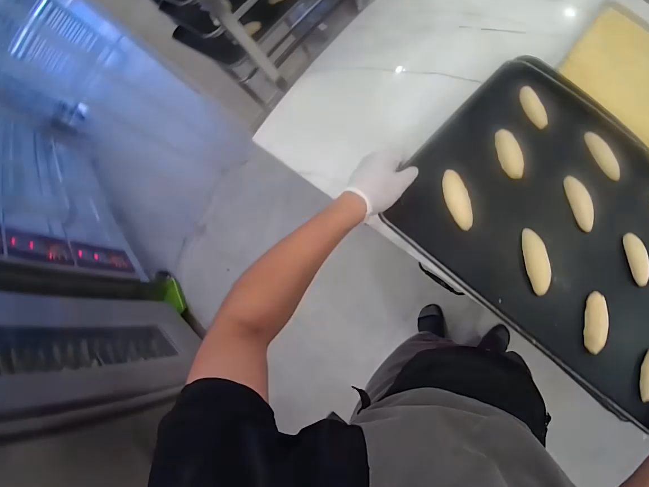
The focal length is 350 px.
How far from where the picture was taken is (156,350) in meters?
1.42

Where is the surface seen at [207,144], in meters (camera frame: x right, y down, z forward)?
(-0.603, -0.480, 1.613)

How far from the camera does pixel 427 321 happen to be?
4.376 ft

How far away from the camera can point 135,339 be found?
4.676 ft

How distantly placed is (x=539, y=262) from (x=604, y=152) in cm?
23.8

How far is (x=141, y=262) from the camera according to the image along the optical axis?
1.69 meters

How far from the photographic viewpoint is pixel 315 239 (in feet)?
1.41

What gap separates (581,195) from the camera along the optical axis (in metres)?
0.41

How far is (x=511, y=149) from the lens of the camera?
460 mm

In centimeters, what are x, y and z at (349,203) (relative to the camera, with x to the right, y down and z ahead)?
(3.2, -5.2, 45.1)

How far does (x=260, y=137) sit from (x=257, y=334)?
0.54 m

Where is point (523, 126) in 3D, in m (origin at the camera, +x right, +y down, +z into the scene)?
(0.315, -0.194, 0.466)

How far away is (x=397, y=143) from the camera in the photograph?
0.69 m

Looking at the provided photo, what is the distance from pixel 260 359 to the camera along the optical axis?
1.197 ft

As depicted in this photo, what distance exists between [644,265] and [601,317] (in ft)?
0.38
